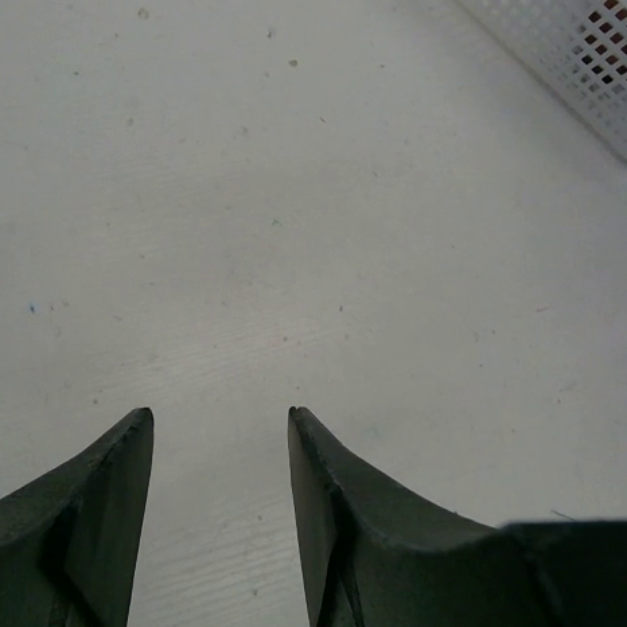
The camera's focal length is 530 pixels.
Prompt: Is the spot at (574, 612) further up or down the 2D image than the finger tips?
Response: down

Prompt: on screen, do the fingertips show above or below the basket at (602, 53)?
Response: below

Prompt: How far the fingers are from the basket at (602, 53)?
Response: 40.7 cm

